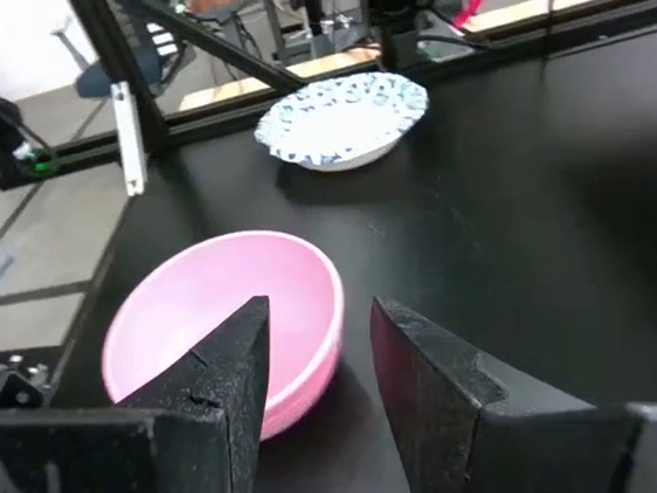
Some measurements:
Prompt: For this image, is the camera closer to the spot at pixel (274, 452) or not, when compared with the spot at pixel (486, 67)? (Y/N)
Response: Y

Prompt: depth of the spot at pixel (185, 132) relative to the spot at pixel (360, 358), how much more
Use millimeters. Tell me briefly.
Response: 319 mm more distance.

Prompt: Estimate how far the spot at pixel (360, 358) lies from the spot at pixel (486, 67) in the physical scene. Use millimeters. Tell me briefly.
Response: They're about 458 mm apart.

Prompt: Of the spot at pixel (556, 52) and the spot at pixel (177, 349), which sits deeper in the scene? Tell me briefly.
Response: The spot at pixel (556, 52) is the more distant one.

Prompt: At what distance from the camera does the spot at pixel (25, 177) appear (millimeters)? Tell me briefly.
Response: It's roughly 651 mm from the lens.

